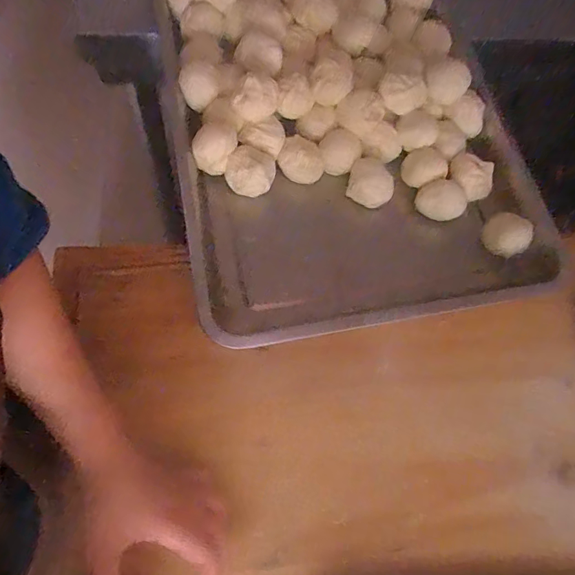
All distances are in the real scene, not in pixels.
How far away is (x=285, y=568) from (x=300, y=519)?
0.04m

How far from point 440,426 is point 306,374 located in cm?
14.5

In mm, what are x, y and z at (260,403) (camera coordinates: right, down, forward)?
(-27, 116, 460)

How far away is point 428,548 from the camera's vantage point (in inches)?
16.16

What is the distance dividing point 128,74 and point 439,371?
19.61 inches

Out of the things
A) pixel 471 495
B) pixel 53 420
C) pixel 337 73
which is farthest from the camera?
pixel 337 73

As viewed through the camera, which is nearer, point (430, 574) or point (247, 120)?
point (430, 574)

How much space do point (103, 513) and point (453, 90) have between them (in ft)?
1.82

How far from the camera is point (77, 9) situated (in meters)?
0.59

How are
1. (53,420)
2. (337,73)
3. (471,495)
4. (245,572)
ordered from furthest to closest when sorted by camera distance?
(337,73), (471,495), (245,572), (53,420)

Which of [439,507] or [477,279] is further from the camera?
[477,279]

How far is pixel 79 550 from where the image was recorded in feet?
1.07

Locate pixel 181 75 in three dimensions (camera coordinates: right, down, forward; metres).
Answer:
(-0.120, -0.240, 0.523)

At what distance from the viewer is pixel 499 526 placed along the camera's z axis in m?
0.42

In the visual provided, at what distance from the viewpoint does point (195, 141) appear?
1.667 ft

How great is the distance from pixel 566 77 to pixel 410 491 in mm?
484

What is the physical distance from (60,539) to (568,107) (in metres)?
0.66

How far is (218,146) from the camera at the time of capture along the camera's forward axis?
0.50 meters

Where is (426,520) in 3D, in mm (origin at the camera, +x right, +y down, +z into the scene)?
(127, 214, 424)

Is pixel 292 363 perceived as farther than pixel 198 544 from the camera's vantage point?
Yes

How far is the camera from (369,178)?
1.752 ft

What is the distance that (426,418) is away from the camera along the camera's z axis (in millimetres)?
468

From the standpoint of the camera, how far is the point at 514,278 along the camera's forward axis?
1.660 feet
